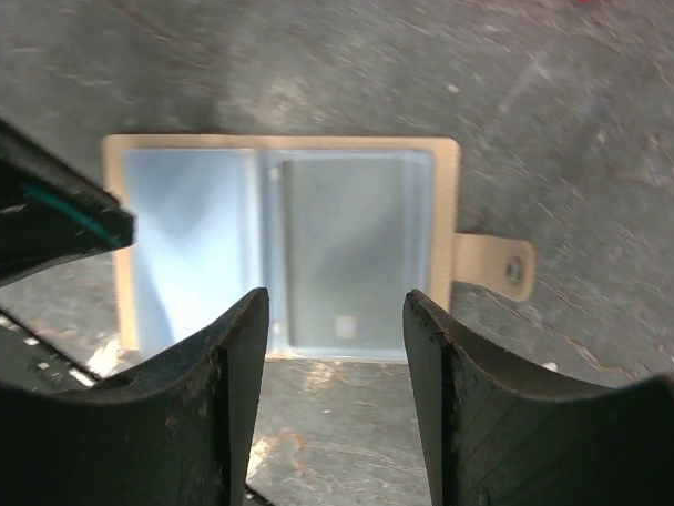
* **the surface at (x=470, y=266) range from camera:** 196 millimeters
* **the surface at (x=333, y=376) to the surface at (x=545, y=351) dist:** 102 millimeters
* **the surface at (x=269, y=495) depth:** 232 millimeters
